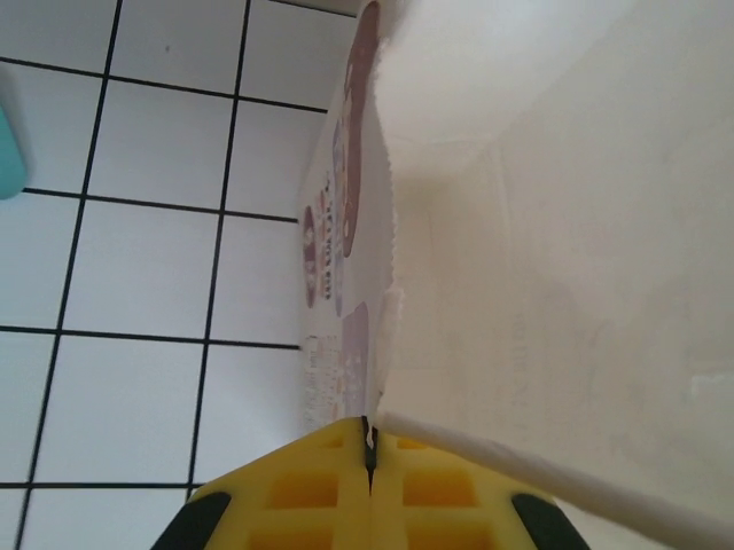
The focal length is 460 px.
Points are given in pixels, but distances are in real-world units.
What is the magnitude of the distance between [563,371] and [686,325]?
64 millimetres

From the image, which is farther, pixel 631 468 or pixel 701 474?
pixel 631 468

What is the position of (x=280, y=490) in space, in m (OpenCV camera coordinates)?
(-0.013, 0.033, 0.070)

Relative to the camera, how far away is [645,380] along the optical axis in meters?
0.213

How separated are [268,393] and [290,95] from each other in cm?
24.5

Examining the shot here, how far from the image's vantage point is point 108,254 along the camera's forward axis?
0.330 meters

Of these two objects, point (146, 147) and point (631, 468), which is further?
point (146, 147)

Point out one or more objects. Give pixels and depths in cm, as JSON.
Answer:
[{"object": "paper bag", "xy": [574, 229], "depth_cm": 24.9}]

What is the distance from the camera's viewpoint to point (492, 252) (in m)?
0.292

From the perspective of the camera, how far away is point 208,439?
32.2 cm

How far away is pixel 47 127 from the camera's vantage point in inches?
13.27

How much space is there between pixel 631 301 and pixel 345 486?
20.6 cm

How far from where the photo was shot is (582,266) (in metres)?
0.243

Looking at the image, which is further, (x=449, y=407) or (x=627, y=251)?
(x=449, y=407)

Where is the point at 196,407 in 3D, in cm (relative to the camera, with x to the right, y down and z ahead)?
(-12.1, 9.3, 32.4)

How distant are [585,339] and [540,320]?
0.092 feet

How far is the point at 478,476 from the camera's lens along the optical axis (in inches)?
2.73

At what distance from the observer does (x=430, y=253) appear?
33.4 centimetres
